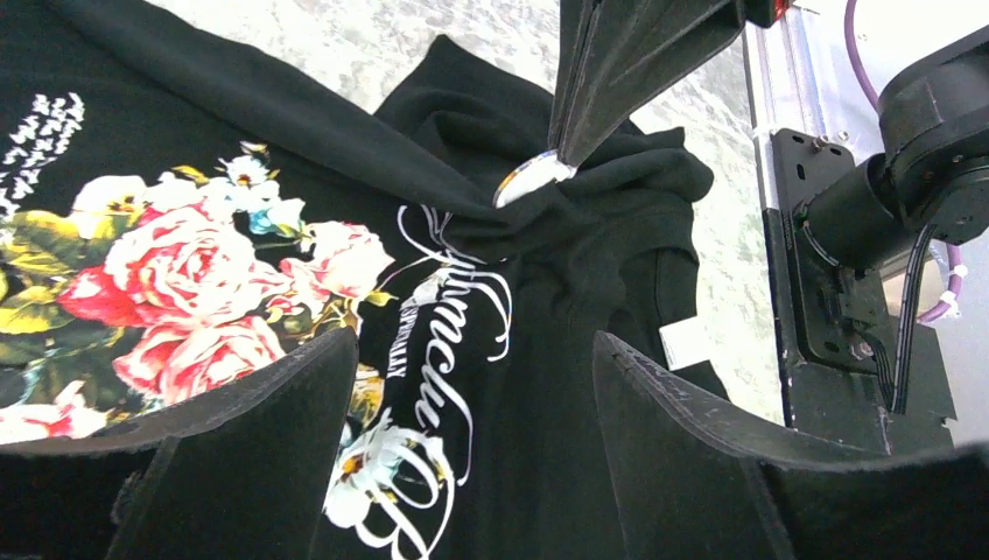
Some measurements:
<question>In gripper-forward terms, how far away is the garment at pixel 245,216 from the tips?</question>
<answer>125 mm.</answer>
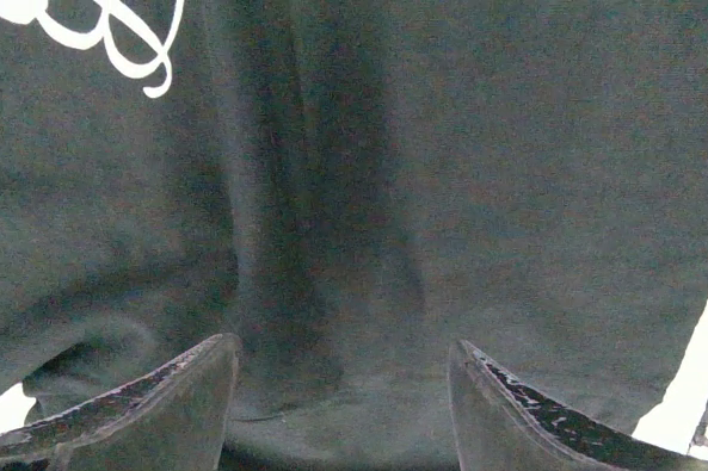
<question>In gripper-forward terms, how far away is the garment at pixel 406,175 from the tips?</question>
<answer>46 mm.</answer>
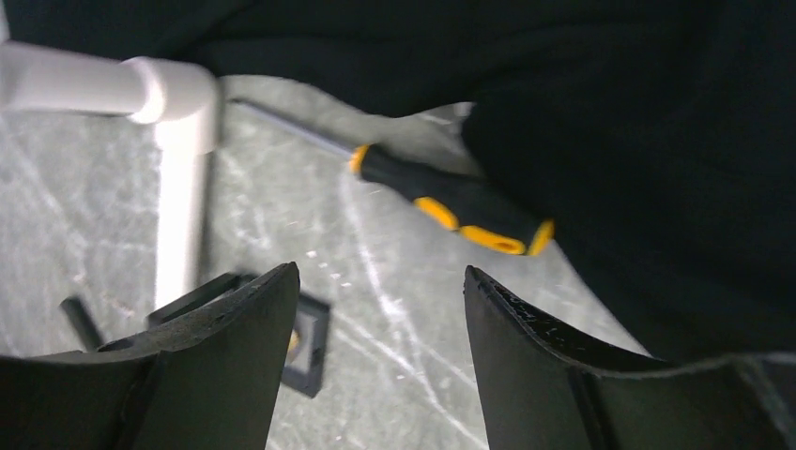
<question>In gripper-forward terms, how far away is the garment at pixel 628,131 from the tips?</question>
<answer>48 mm.</answer>
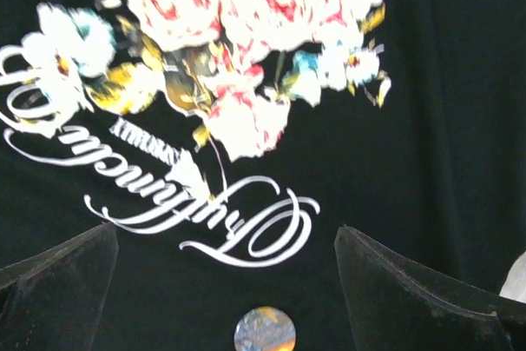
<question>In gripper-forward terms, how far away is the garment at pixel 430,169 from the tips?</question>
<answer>93 mm.</answer>
